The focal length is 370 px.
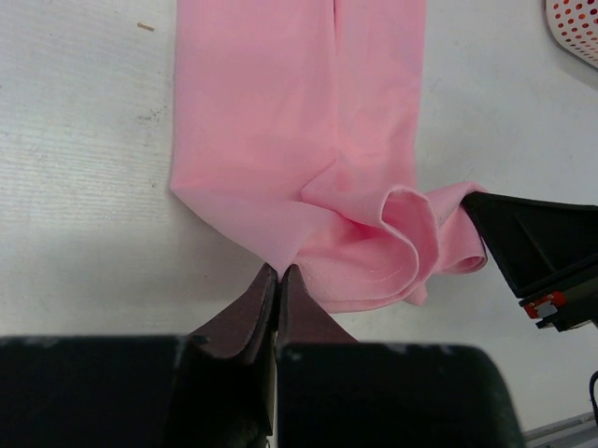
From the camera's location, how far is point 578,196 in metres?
0.500

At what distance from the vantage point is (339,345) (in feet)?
0.108

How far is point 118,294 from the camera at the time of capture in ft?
0.761

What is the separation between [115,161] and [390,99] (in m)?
0.235

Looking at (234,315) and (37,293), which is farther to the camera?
(37,293)

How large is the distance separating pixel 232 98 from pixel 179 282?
0.443 ft

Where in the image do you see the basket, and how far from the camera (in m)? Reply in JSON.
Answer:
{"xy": [575, 28], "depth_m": 0.432}

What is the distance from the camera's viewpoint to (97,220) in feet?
0.742

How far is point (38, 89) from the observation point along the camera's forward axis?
0.692 ft

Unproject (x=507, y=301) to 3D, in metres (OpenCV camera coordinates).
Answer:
(0.247, 0.086, 0.426)

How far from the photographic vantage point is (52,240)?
21.5 cm

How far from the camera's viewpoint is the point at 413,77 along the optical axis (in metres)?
0.343

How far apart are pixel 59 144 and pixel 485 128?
0.401 metres

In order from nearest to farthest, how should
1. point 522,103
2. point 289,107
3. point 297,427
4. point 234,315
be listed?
point 297,427
point 234,315
point 289,107
point 522,103

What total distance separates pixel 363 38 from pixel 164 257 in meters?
0.247

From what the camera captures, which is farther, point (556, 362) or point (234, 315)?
point (556, 362)

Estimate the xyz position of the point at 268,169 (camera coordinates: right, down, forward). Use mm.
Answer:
(-21, -44, 276)

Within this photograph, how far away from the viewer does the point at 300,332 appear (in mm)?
79

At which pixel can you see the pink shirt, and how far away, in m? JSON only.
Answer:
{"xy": [281, 122], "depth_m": 0.280}
